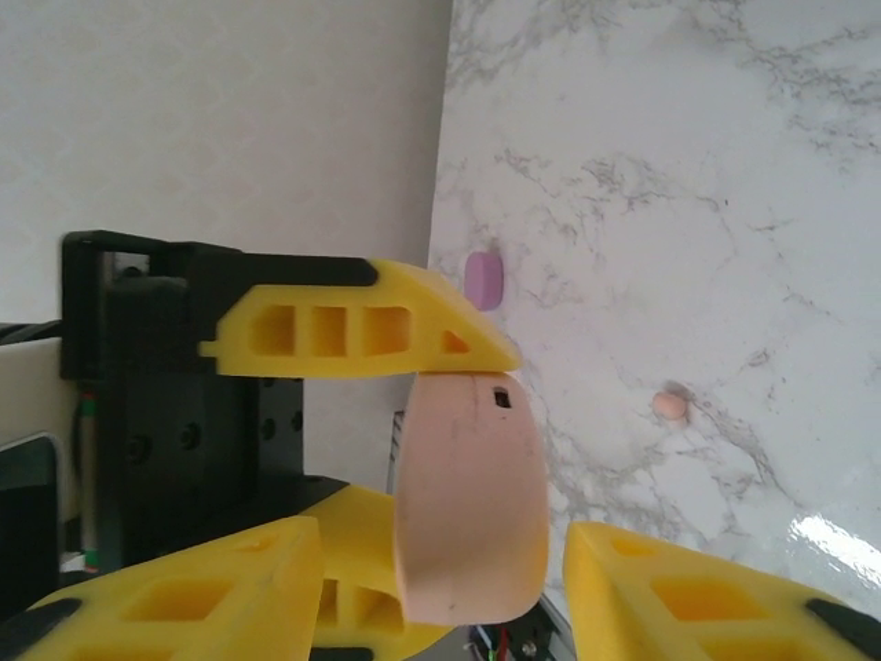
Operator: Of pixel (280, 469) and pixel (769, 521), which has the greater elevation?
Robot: Pixel (280, 469)
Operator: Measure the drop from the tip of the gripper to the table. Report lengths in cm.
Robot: 24.5 cm
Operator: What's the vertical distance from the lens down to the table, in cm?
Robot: 28.4 cm
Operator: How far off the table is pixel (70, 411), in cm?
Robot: 30.8 cm
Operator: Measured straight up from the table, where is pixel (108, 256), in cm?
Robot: 30.0 cm
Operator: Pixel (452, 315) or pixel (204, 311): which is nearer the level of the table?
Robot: Pixel (452, 315)
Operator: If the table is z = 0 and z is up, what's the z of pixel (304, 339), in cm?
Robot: 26.1 cm
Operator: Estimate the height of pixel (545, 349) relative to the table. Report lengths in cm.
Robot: 0.0 cm
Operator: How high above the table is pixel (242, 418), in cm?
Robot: 27.1 cm
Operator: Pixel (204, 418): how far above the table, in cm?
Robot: 28.1 cm
